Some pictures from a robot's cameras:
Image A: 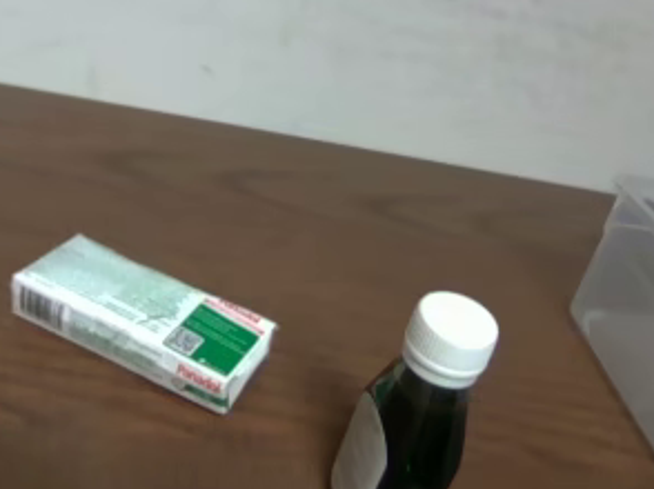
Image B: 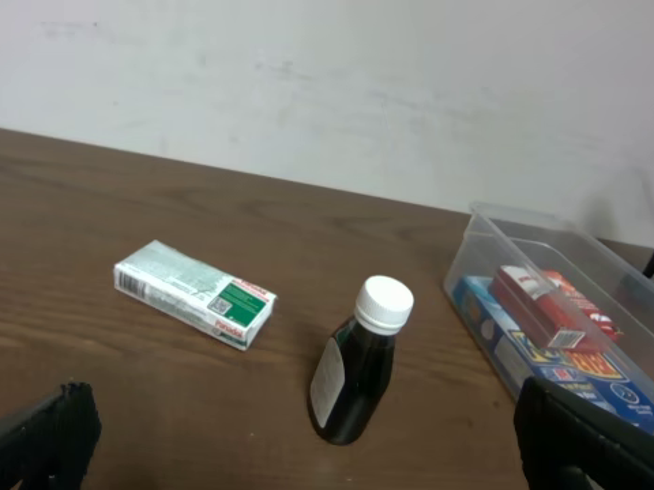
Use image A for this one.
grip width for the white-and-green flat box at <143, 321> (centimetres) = 4.9
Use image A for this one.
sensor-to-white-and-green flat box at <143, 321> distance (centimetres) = 33.8
